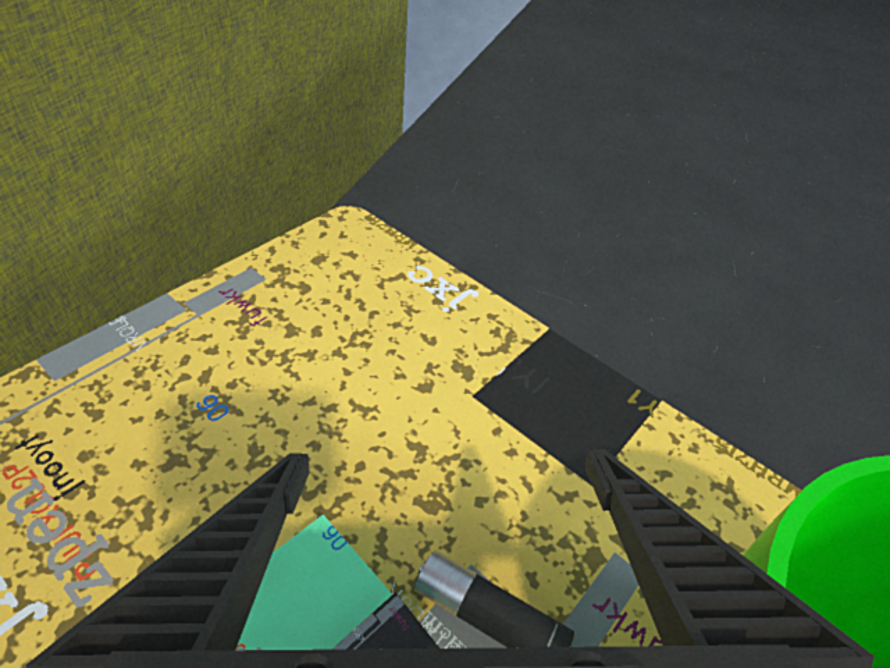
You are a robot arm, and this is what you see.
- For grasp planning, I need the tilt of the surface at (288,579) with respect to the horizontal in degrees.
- 0 deg.
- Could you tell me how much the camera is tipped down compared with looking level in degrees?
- 46 deg.
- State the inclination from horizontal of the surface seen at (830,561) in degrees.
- 85 deg.
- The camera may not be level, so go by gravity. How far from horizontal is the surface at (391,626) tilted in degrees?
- 10 deg.
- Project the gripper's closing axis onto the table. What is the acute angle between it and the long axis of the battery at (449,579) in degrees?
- 30 deg.
